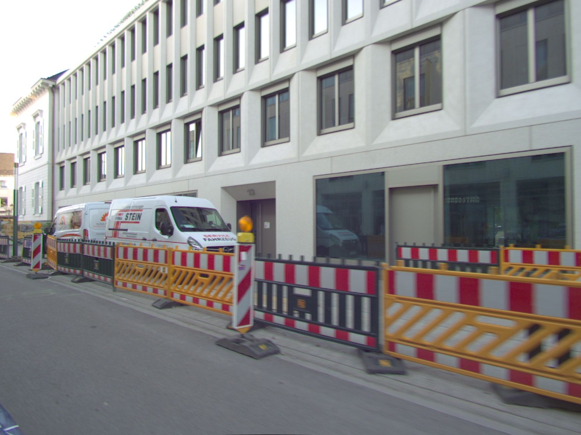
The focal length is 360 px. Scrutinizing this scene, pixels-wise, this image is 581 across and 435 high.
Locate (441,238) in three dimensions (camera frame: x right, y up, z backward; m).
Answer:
(3.78, -0.51, -9.36)

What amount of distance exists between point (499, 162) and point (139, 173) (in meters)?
17.7

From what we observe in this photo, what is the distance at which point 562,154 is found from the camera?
25.0 ft

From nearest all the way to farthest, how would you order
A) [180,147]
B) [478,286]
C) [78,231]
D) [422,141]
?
[478,286] → [422,141] → [78,231] → [180,147]

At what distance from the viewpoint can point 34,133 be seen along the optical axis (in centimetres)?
3100

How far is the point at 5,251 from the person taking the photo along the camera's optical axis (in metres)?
15.1

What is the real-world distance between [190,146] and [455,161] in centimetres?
1238

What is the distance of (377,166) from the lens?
33.8ft

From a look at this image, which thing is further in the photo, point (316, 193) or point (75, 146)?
point (75, 146)

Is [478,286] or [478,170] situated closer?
[478,286]

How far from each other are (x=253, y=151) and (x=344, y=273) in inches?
228

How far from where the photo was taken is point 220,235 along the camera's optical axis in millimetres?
9958

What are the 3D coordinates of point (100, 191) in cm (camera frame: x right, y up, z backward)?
(-1233, 164, -2275)

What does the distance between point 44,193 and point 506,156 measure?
107 feet

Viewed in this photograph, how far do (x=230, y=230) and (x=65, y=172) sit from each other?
2296 centimetres

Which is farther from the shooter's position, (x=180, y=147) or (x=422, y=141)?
(x=180, y=147)

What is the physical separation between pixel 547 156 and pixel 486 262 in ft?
8.12

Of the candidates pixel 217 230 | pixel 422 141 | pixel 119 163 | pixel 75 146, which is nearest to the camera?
pixel 422 141

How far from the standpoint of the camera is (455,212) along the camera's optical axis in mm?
8904

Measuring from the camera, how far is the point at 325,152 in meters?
11.5

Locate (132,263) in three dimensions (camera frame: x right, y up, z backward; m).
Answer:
(-3.38, -0.96, -7.56)

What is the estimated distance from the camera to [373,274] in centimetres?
1036

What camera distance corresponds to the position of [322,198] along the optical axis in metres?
11.5
